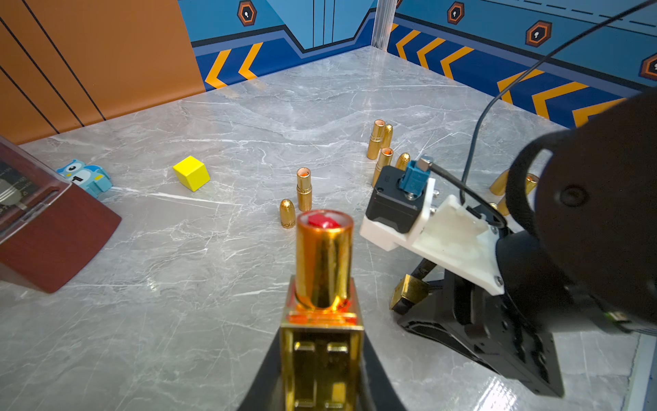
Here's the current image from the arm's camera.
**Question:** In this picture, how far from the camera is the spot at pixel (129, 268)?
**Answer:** 0.250 metres

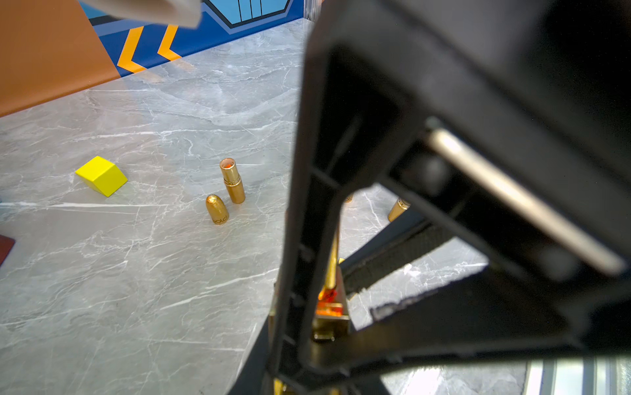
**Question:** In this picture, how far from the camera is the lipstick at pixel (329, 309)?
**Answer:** 0.068 metres

